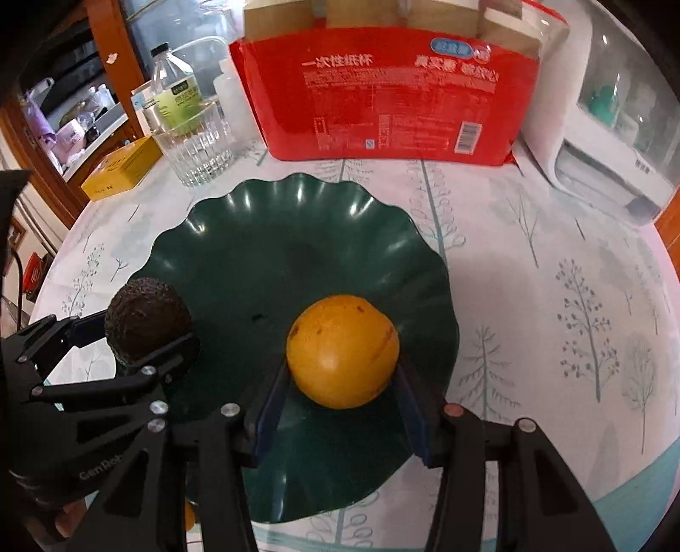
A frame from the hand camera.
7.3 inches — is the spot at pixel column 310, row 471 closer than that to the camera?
Yes

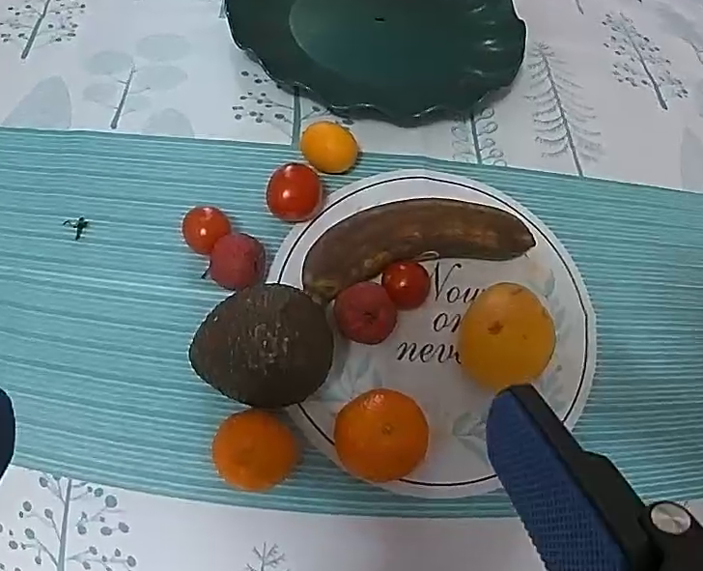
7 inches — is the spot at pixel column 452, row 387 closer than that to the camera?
No

